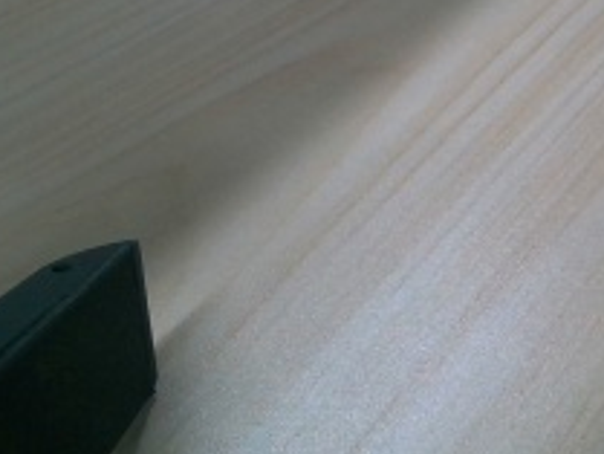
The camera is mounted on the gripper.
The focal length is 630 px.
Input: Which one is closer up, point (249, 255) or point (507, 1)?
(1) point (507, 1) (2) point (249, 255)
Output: 2
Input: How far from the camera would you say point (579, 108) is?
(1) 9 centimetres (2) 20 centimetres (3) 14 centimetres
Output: 3
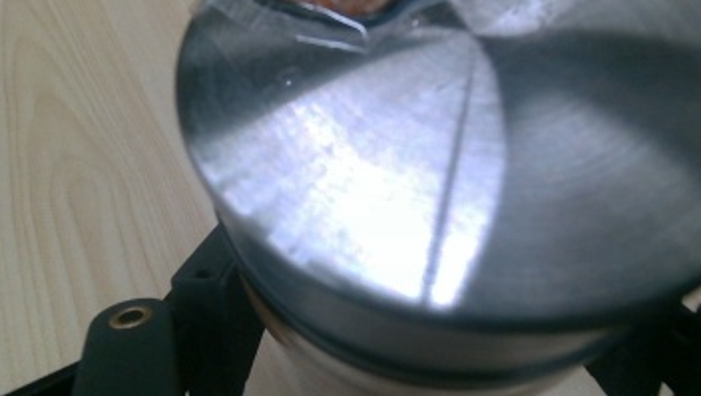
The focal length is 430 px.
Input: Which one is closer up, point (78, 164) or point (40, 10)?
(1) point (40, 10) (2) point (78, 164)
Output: 2
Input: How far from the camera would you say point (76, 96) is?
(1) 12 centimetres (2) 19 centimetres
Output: 2
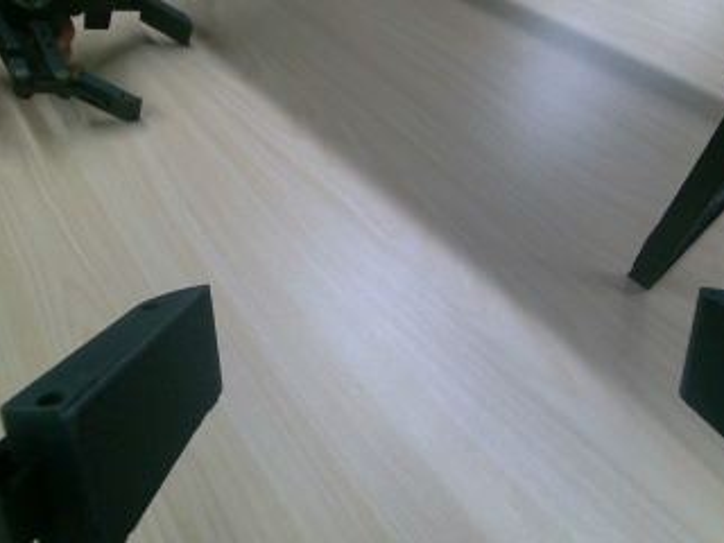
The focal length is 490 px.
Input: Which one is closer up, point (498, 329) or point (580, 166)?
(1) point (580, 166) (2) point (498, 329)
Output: 2
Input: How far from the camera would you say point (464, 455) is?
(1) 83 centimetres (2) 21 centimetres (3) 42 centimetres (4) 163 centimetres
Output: 2
